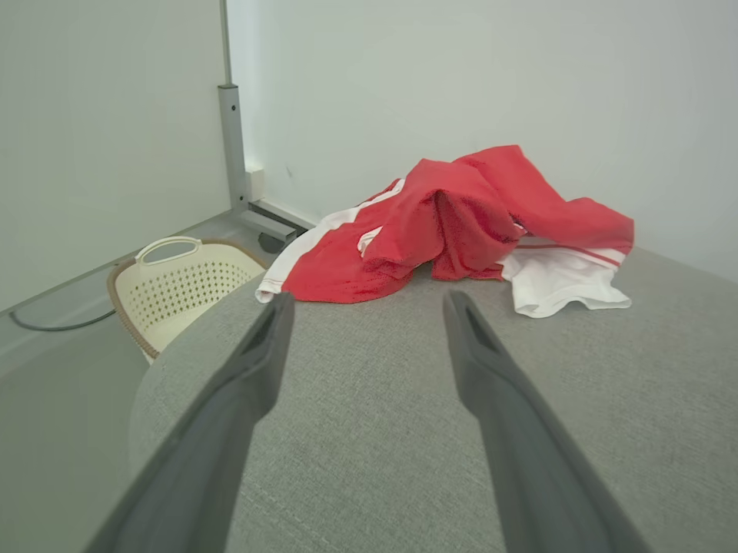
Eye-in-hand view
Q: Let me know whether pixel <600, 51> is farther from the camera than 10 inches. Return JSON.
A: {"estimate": true}
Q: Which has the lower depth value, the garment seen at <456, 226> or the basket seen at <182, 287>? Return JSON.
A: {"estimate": "garment"}
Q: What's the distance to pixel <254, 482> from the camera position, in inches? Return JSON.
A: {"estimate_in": 8.4}
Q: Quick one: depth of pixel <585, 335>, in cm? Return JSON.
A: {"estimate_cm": 30.2}
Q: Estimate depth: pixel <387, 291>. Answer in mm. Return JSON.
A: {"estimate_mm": 334}
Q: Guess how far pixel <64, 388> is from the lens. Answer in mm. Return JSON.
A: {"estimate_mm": 681}
